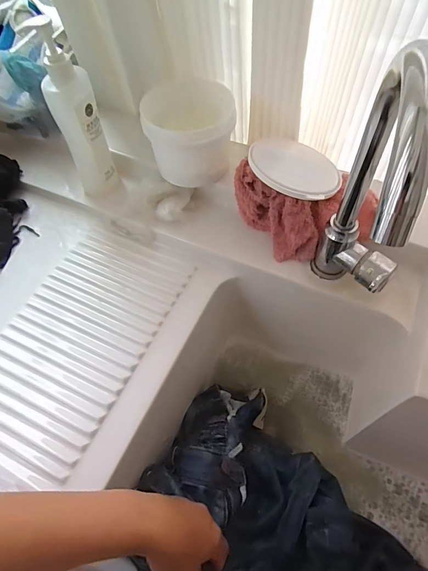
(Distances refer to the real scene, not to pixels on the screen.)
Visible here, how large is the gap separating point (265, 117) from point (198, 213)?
0.17 meters

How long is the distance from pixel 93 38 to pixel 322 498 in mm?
715

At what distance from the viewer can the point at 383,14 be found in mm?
446

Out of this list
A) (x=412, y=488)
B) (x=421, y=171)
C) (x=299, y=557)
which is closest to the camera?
(x=421, y=171)

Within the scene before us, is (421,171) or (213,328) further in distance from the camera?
(213,328)

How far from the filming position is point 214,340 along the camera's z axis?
1.846ft

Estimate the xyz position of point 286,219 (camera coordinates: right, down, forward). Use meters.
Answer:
(0.094, -0.086, 0.486)

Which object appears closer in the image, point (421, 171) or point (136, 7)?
point (421, 171)

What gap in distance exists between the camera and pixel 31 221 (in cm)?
57.1

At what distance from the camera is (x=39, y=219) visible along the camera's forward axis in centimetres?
57.9

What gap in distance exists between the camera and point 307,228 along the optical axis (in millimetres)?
483

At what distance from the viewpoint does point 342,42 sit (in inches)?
18.44

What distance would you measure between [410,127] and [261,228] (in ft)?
1.09

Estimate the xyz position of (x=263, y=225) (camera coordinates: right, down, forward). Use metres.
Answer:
(0.070, -0.085, 0.527)

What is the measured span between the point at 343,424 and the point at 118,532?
354 mm

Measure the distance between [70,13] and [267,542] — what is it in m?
0.75

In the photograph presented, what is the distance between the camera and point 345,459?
1.725 feet

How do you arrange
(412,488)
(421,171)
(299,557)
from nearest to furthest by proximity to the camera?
(421,171) < (299,557) < (412,488)

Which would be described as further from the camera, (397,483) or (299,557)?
(397,483)

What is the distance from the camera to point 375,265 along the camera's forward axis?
1.412 feet

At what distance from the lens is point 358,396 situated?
21.82 inches

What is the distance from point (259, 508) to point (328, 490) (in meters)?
0.10

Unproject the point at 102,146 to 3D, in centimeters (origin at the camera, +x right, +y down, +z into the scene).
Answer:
(-16.0, -19.8, 53.3)
